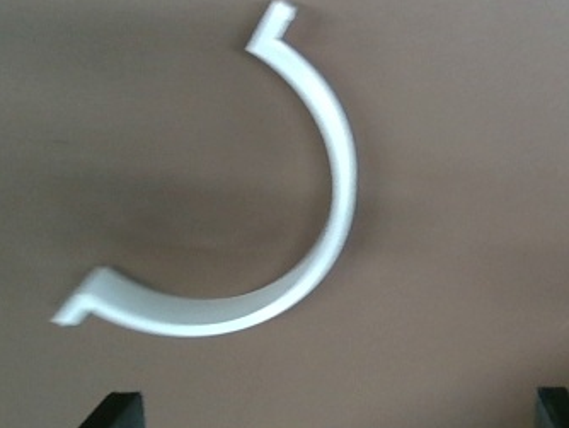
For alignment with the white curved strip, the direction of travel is left.
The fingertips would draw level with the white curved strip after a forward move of 0.164 m.
